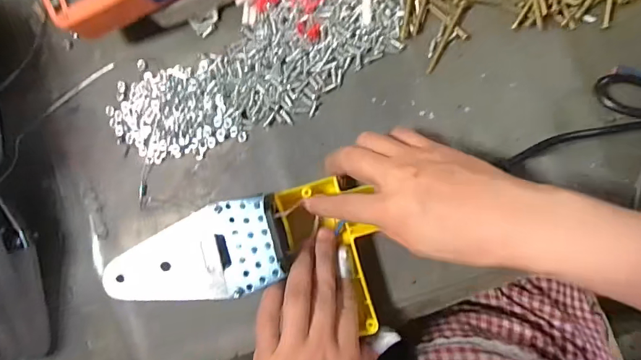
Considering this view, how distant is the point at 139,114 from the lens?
1.116 ft

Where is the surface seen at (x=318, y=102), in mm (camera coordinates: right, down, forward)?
(-2, -61, 322)

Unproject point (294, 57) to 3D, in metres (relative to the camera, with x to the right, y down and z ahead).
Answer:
(-0.020, -0.096, 0.319)

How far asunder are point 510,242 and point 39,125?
377 mm

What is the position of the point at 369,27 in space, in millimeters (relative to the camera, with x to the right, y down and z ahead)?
(38, -117, 311)

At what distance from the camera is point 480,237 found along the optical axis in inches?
9.04

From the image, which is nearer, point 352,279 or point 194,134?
point 352,279

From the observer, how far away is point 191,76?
1.093ft

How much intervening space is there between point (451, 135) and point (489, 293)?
19.8cm

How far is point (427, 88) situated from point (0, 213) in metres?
0.352

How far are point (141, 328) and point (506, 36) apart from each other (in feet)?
1.207

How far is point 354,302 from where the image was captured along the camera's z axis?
289 mm

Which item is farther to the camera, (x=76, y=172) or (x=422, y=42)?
(x=76, y=172)

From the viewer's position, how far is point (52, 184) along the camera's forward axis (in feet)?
1.145

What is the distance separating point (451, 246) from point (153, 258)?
21.2 centimetres

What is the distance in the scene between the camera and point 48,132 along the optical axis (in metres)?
0.350

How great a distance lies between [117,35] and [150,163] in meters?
0.118

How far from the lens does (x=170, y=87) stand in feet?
1.099

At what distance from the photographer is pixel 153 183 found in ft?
1.116

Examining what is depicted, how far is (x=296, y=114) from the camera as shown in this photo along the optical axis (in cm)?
32.4
